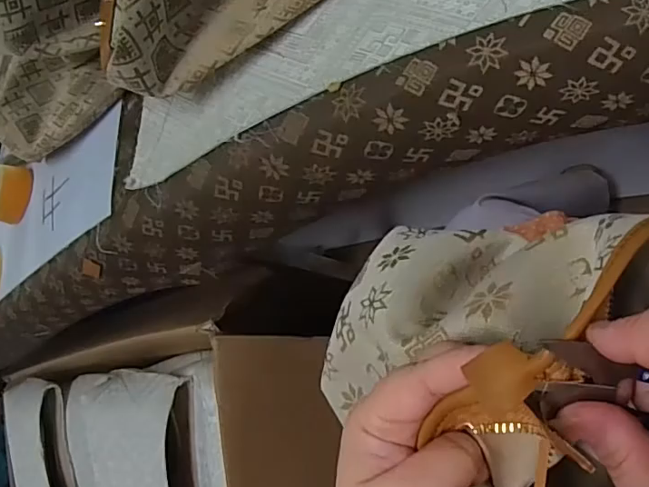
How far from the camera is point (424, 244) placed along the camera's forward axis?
0.938 ft

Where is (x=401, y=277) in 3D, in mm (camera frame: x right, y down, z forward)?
(38, 17, 271)

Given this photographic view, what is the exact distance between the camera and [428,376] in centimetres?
18.8

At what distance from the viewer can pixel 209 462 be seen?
659 mm

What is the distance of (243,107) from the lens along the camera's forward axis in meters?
0.409

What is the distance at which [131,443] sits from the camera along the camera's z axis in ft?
2.277

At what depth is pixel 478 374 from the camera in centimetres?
15.8

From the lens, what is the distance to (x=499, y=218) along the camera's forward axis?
481 millimetres

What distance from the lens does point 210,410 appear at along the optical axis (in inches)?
26.18

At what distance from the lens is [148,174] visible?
0.460 metres
